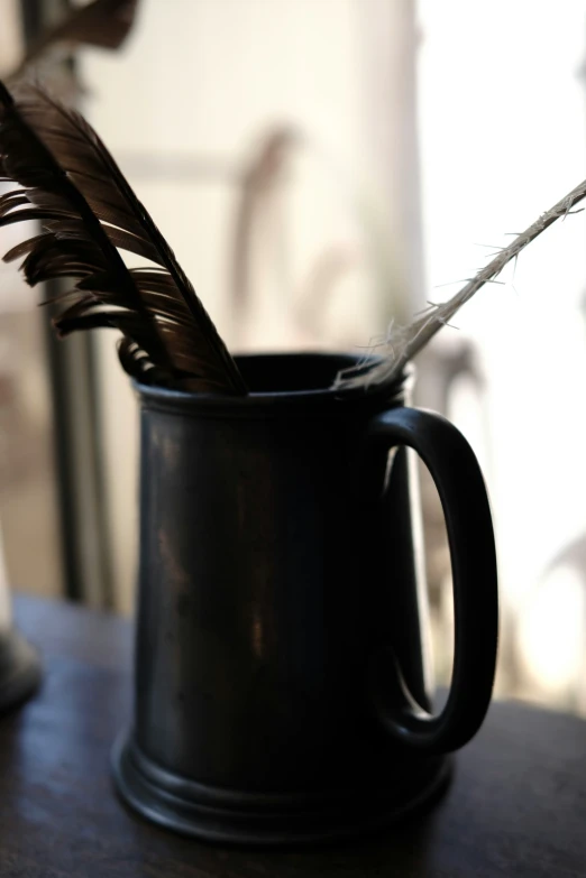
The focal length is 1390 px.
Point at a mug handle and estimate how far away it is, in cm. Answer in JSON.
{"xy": [466, 582], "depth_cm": 38.0}
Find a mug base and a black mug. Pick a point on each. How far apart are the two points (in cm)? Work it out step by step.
Mug base: at (267, 810), depth ≈ 40.9 cm
Black mug: at (299, 607), depth ≈ 39.9 cm
Offset across the image ≈ 6.1 cm
Depth offset = 40.9 - 39.9 = 1.0 cm
Total distance = sqrt(offset across the image^2 + depth offset^2) = sqrt(6.1^2 + 1.0^2) = 6.2 cm
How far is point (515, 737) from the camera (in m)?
0.477
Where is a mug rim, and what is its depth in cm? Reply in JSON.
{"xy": [285, 395], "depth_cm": 38.8}
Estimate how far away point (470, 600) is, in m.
0.380
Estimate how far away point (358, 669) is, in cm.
40.5
